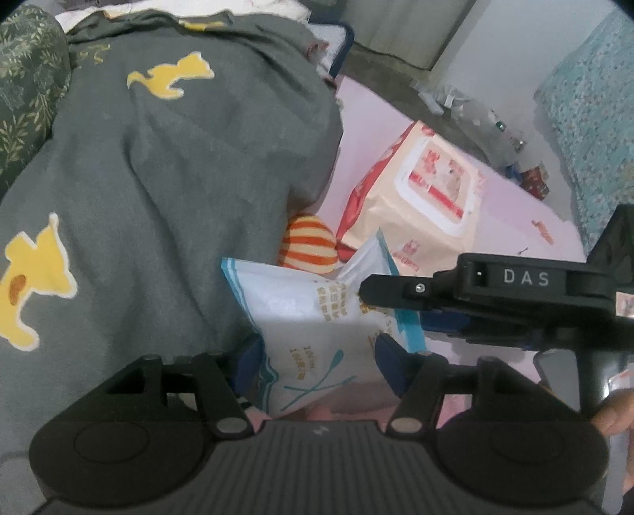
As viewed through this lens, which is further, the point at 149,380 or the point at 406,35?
the point at 406,35

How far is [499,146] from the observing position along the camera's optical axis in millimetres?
1287

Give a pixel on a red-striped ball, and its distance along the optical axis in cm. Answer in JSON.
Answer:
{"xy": [307, 249], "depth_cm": 22.9}

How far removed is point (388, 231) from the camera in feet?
0.735

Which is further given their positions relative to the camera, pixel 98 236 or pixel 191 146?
pixel 191 146

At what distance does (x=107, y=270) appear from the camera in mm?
112

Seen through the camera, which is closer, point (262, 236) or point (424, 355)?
point (424, 355)

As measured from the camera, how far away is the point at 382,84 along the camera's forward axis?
136.1 cm

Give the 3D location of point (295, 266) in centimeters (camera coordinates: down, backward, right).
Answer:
(-0.3, -21.9, -1.8)

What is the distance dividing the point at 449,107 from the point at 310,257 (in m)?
1.684

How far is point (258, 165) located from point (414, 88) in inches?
68.01

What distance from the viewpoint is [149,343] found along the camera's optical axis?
0.416 feet

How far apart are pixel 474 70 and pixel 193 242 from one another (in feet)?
6.480

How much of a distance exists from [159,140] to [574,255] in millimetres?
630

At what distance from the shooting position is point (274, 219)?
189 mm

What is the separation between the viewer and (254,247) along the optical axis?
6.99 inches

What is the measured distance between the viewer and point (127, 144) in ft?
0.445

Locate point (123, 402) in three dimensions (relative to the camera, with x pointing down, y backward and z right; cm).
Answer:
(3.4, -5.9, -5.1)
